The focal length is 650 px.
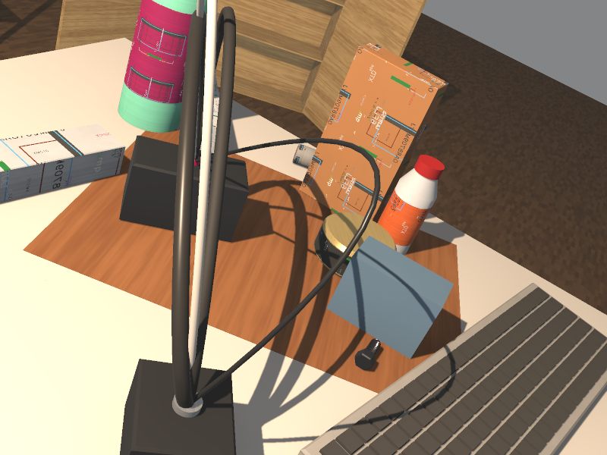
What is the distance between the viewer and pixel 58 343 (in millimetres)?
485

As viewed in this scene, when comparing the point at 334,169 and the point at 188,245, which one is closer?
the point at 188,245

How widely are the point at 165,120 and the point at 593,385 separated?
553 mm

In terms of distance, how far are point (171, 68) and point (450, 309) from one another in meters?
0.41

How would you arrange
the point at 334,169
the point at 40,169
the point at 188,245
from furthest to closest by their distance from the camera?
the point at 334,169 > the point at 40,169 > the point at 188,245

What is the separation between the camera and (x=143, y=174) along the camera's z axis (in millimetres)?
600

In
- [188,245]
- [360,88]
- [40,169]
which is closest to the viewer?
[188,245]

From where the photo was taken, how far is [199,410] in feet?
1.35

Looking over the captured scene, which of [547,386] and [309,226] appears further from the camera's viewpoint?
[309,226]

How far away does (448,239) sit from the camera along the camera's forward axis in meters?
0.83

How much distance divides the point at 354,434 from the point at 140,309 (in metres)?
0.20

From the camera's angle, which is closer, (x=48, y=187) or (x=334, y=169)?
(x=48, y=187)

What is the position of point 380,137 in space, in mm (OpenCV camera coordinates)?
(85, -99, 721)

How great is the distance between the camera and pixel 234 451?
0.40 m

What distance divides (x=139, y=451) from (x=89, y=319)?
0.538 ft

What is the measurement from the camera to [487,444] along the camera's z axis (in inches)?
21.07

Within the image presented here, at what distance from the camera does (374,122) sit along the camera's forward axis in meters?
0.72

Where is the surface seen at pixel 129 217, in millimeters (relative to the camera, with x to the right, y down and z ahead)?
(-166, -10, 626)

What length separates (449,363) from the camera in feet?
1.97

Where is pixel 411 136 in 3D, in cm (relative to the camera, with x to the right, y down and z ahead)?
(11.6, -9.8, 70.3)

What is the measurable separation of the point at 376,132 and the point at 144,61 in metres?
0.27

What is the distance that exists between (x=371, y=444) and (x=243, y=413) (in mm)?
98

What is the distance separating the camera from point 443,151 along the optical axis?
2865 mm
